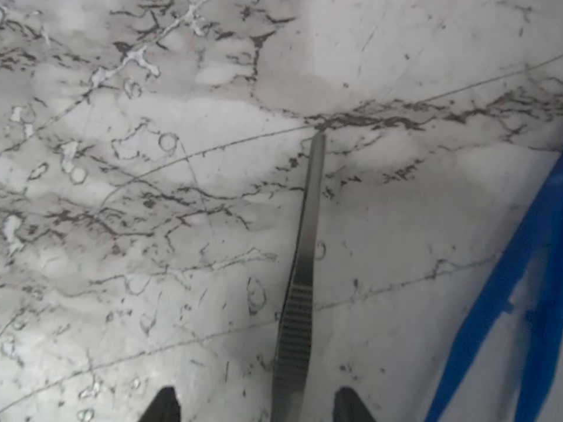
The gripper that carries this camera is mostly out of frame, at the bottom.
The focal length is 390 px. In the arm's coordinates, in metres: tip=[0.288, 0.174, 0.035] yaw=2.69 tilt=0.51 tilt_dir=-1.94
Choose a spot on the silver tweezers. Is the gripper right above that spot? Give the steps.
Silver tweezers: pixel (295, 324)
Where the gripper would land: (256, 371)
Gap right in the picture ≈ 0.012 m
Gap up in the picture ≈ 0.014 m
Picture right, in the arm's axes = (cos(yaw), sin(yaw)) = (cos(2.69), sin(2.69)) = (-0.900, 0.436)
Picture up, in the arm's axes = (-sin(yaw), cos(yaw)) = (-0.436, -0.900)
Move = gap right * picture right + gap up * picture up = 0.012 * (-0.900, 0.436) + 0.014 * (-0.436, -0.900) = (-0.017, -0.007) m
Target = tip + move = (0.288, 0.174) + (-0.017, -0.007) = (0.271, 0.167) m
Length of the move = sqrt((-0.017)^2 + (-0.007)^2) = 0.018 m
Lined up (within 0.02 m)? 0.018 < 0.02, so yes
